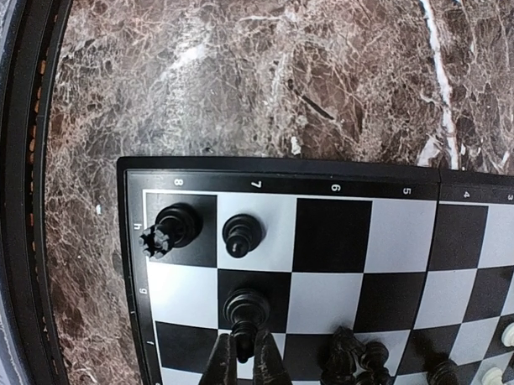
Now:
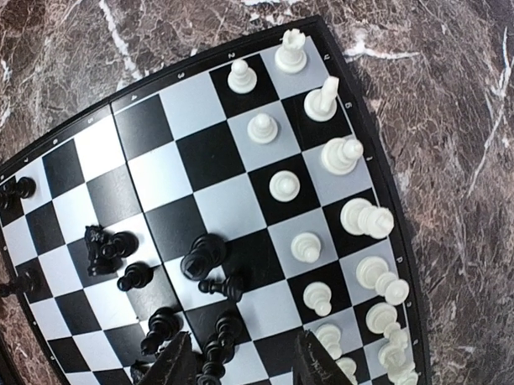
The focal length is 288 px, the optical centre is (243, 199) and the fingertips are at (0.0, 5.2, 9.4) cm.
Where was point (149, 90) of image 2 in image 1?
[481, 195]
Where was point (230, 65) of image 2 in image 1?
out of view
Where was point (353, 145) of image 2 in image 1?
out of view
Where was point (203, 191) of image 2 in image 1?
[469, 324]
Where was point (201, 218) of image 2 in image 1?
[451, 347]
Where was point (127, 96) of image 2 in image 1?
[460, 188]
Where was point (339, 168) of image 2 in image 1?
out of view
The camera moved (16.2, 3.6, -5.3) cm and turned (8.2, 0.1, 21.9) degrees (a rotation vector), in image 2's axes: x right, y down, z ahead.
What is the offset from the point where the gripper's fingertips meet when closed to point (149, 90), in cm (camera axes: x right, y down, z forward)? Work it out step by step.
Match in image 1: (481, 195)
Lens distortion: too large to triangulate
Depth by eye: about 15.7 cm
Right of the camera: about -5.6 cm
Down from the camera: about -6.5 cm
Offset = (right, down, depth) - fingertips = (-5.6, -6.5, 15.7) - (0.0, 5.2, 9.4) = (-5.6, -11.7, 6.3) cm
If I closed now, would that point be between the fingertips? no
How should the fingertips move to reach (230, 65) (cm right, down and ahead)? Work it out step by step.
Match in image 1: out of view, so can't triangulate
Depth by eye: about 15.3 cm
Right of the camera: about -0.8 cm
Down from the camera: about -7.7 cm
Offset = (right, down, depth) - fingertips = (-0.8, -7.7, 15.3) - (0.0, 5.2, 9.4) = (-0.8, -12.9, 5.9) cm
If I closed now, would that point be between the fingertips? no
